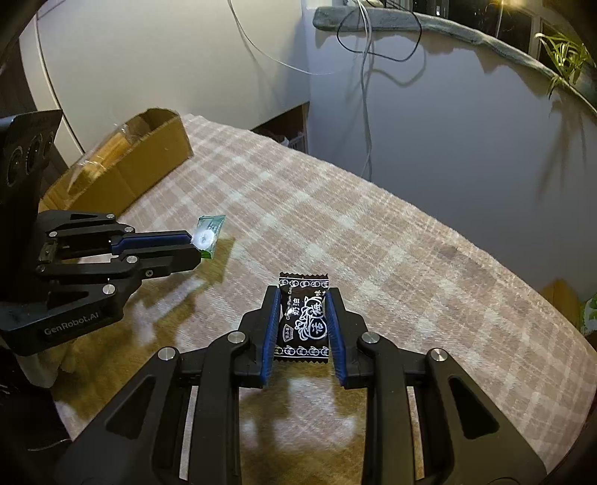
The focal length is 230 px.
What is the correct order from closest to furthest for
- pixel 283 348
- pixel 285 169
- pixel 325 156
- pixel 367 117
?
pixel 283 348 → pixel 285 169 → pixel 367 117 → pixel 325 156

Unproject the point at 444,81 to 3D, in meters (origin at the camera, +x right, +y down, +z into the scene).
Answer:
(0.311, -0.334, 0.336)

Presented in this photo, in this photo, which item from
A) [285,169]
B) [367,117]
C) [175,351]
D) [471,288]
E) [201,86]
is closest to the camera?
[175,351]

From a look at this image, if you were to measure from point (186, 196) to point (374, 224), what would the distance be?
191 mm

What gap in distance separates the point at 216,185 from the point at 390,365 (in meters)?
0.225

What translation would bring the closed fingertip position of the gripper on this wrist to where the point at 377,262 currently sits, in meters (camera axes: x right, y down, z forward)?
(0.056, -0.017, 0.031)

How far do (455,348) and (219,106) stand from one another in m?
0.583

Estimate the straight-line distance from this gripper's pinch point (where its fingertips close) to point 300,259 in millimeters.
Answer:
43

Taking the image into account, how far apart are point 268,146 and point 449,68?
43.1 cm

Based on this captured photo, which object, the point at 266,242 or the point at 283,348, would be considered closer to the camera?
the point at 283,348

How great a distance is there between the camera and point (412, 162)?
54.2cm

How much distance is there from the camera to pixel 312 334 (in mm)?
106

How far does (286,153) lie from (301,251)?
135 millimetres

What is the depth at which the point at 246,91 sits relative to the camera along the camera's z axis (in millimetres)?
473

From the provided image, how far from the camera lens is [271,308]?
0.099 meters

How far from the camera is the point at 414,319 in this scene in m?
0.132

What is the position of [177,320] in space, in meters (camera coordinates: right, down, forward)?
(-0.091, 0.062, 0.145)

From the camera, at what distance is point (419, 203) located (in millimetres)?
609

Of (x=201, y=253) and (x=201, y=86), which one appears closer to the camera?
(x=201, y=253)

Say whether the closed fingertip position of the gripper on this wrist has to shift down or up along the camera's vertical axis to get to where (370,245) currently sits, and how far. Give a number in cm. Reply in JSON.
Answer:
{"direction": "up", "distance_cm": 3.0}

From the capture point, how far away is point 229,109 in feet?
1.557

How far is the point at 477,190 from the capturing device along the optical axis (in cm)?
43.8

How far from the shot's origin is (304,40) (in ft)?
1.558

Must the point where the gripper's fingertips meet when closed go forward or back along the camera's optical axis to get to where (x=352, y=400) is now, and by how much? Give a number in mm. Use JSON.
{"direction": "back", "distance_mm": 22}

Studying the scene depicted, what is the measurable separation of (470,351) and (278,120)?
0.764 meters

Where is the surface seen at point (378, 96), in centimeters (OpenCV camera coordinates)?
(20.0, -35.6, 48.3)

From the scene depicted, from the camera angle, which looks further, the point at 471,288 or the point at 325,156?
the point at 325,156
